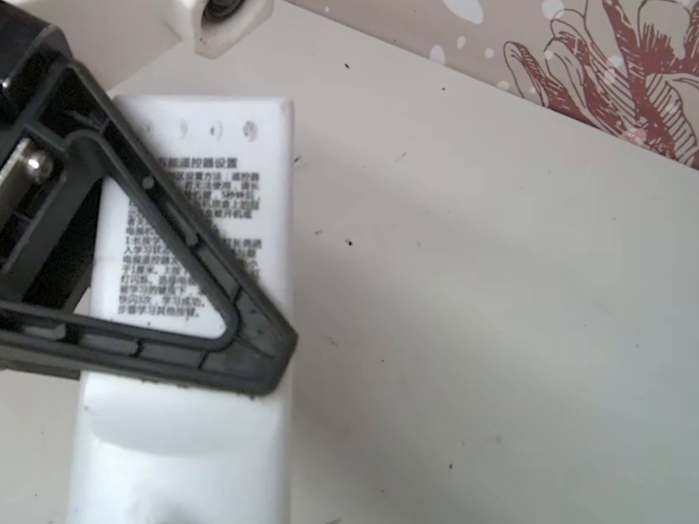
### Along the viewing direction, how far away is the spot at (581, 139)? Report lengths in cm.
About 56.7 centimeters.

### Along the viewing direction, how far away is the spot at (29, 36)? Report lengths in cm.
About 10.9 centimeters.

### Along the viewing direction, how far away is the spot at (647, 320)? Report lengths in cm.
About 43.8 centimeters.

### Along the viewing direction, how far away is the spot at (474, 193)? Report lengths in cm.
About 50.2 centimeters.

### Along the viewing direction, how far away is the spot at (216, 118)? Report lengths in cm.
About 14.2 centimeters.

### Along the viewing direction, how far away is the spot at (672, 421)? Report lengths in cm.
About 39.1 centimeters.

